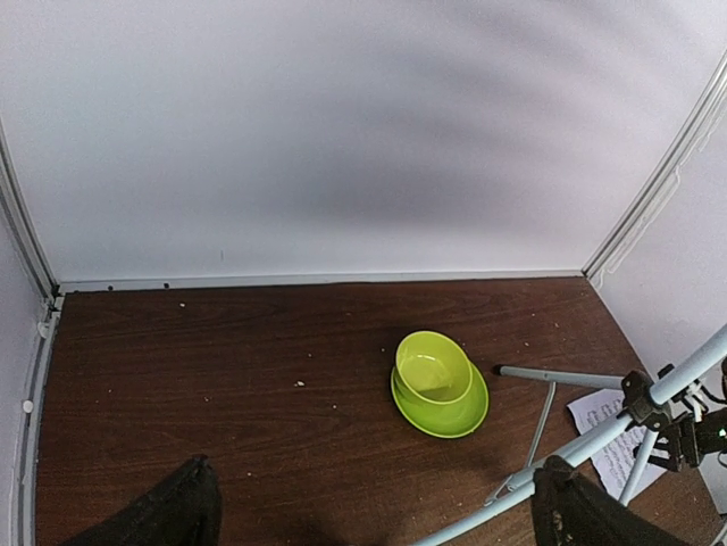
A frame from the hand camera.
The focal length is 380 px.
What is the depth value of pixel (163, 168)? 16.8 inches
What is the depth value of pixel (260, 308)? 22.0 inches
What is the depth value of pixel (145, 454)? 14.5 inches
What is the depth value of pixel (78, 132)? 13.6 inches
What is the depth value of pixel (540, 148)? 22.5 inches
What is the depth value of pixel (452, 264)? 29.2 inches
